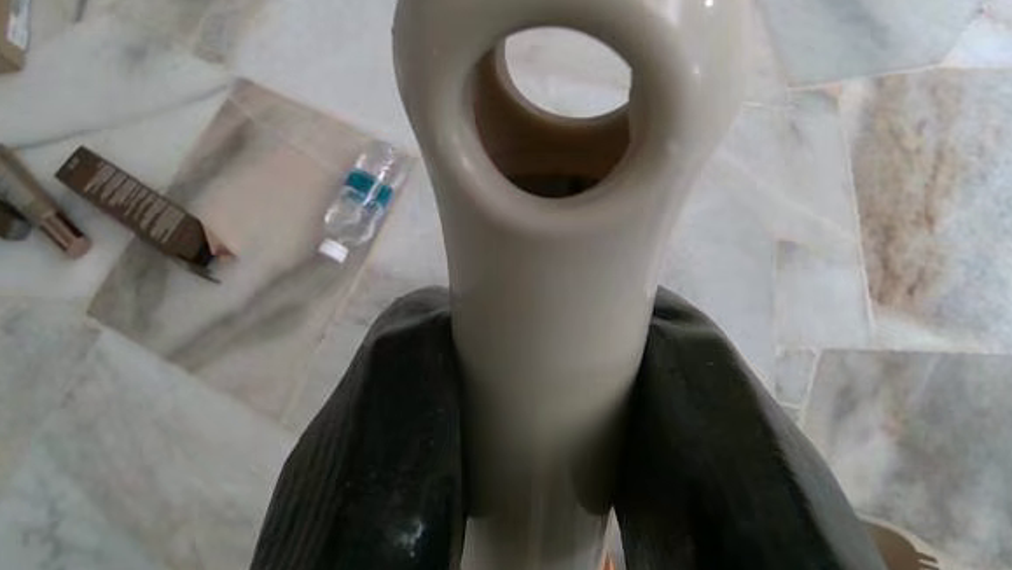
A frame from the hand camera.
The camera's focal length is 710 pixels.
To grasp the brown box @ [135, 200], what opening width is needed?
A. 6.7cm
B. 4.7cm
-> B.
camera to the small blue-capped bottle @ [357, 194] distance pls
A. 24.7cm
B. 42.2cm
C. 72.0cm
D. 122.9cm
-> C.
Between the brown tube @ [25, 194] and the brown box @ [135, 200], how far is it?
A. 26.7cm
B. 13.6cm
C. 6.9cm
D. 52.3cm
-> B.
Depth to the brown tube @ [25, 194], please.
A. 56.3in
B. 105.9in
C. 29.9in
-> C.
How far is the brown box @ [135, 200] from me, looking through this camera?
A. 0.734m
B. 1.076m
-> A.
